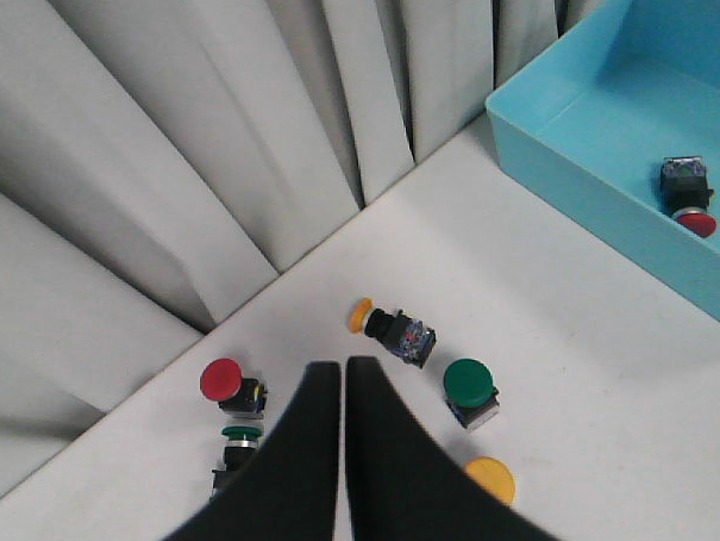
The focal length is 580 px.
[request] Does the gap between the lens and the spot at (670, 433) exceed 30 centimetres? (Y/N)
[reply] Y.
